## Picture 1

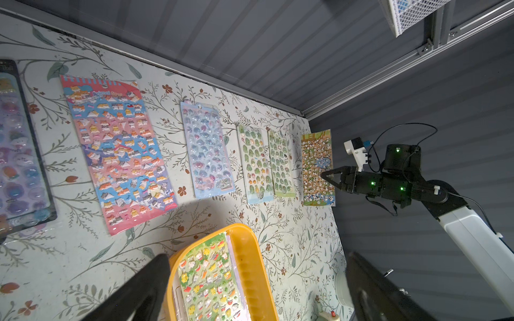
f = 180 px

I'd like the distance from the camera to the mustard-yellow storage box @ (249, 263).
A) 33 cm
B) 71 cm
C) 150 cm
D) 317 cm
A
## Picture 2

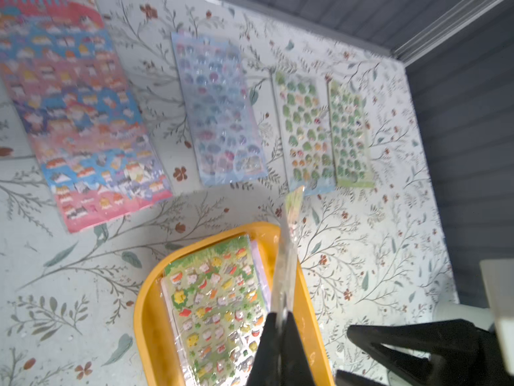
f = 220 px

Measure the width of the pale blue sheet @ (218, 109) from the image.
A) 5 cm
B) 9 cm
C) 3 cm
B
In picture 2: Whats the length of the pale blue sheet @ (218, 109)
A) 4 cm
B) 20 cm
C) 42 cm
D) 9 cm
B
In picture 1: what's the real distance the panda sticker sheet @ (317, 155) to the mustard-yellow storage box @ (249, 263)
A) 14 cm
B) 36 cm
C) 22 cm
B
